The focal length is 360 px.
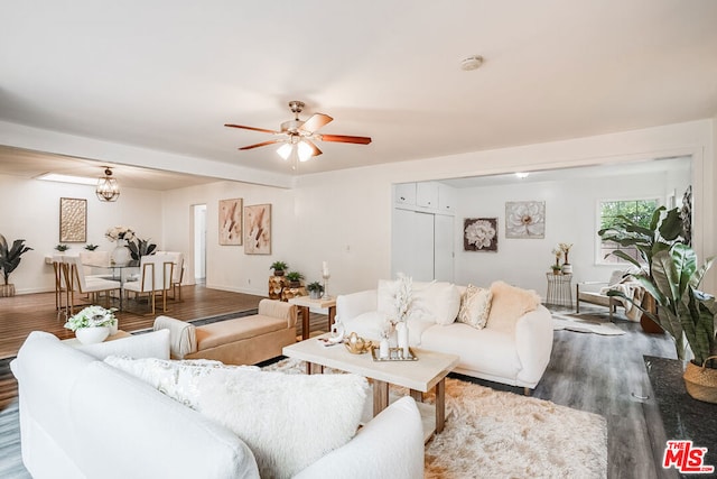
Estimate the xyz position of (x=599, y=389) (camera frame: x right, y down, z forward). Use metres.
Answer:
(2.02, 1.25, 2.98)

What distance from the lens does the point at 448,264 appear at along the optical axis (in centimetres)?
783

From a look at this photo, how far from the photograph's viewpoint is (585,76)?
2602mm

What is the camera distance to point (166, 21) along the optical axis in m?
1.94

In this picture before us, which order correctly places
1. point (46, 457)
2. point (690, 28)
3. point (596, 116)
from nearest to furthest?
point (46, 457)
point (690, 28)
point (596, 116)

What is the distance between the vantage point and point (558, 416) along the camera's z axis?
250 centimetres

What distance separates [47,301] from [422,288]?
7181mm

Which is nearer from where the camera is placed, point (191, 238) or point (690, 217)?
point (690, 217)

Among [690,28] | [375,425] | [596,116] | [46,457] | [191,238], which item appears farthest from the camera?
[191,238]

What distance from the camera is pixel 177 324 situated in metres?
2.88

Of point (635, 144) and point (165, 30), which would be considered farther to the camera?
point (635, 144)

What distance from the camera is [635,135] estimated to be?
12.6 feet

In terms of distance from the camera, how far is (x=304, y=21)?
194 centimetres

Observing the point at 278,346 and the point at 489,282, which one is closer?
the point at 278,346

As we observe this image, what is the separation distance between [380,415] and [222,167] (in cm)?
525

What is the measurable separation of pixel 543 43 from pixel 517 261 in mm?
5972

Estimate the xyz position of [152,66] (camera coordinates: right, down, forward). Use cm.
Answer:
(-141, -118, 245)

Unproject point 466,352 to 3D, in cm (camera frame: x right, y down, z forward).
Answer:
(93, 98, 308)

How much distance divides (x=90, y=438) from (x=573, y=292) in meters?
7.59

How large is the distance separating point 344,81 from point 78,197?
8.36 metres

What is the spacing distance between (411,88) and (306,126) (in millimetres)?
884

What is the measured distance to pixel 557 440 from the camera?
87.4 inches

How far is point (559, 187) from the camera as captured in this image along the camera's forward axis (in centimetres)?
695
